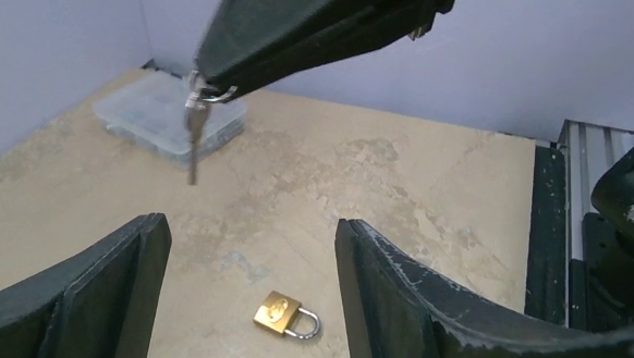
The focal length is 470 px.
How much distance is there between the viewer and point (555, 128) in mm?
697

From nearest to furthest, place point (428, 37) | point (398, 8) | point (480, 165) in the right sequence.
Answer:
point (398, 8) → point (480, 165) → point (428, 37)

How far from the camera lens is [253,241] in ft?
1.697

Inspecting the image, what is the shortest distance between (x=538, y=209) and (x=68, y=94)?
716 mm

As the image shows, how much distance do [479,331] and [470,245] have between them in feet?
1.540

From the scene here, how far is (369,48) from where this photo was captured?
6.79 inches

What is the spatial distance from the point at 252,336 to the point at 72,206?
298 mm

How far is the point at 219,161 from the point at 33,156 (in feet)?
0.913

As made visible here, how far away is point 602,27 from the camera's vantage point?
592 mm

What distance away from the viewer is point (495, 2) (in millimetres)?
617

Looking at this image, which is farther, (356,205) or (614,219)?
(356,205)

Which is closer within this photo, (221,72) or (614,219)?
(221,72)

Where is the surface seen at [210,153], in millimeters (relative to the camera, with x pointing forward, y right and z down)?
(642, -149, -35)

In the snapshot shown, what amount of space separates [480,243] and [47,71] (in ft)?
2.187

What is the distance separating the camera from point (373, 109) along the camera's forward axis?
785 millimetres

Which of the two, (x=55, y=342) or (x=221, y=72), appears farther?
(x=221, y=72)

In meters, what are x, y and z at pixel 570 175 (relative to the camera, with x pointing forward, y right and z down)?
(0.603, 0.310, -0.005)

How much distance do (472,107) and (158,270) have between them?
2.174 ft

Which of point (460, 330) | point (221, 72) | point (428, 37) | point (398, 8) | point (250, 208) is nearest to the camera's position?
point (460, 330)

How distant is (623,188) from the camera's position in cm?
38.5

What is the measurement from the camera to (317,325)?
0.431 meters

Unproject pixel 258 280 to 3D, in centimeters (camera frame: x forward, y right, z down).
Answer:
(47.6, -6.0, 10.2)

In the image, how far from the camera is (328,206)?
0.563m
